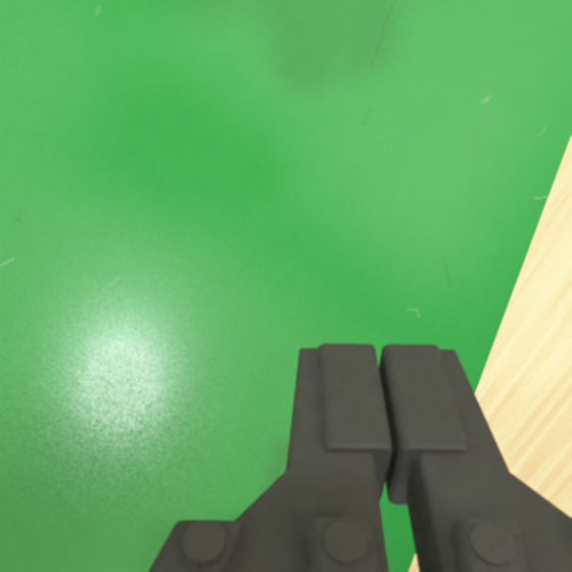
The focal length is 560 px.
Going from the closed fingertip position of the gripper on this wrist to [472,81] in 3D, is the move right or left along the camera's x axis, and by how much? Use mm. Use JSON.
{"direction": "right", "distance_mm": 28}

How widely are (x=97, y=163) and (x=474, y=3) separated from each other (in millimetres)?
86

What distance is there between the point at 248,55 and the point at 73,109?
37 millimetres

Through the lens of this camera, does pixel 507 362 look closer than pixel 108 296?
No

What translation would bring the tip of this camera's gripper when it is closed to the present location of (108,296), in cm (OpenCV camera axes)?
(-5.6, -1.2, 4.1)

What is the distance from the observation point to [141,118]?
0.375 ft

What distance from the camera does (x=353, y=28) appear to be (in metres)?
0.115

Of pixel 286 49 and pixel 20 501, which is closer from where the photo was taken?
pixel 286 49

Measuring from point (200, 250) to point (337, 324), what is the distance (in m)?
0.043

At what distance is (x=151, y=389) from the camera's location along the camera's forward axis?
14.7 centimetres

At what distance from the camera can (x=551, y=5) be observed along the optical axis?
122mm

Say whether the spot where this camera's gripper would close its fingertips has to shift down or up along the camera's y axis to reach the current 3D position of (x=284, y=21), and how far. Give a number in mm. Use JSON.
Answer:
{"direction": "up", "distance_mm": 67}

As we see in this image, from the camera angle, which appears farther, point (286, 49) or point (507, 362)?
point (507, 362)

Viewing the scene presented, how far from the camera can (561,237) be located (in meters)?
0.154

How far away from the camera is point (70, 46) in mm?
105

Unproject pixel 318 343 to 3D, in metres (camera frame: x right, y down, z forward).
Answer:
(0.009, 0.016, 0.152)

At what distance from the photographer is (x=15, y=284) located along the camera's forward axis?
0.125 m

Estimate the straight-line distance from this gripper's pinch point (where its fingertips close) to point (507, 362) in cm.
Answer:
9.9

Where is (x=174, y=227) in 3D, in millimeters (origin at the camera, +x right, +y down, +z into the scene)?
(-25, -13, 127)

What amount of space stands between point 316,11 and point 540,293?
0.335 feet

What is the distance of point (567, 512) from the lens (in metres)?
0.221

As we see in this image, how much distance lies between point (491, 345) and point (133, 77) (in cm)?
12.3

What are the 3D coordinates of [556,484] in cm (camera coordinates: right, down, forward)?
(10.2, 7.5, 21.0)

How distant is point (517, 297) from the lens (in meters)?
0.161

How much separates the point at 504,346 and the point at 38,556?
0.153 meters
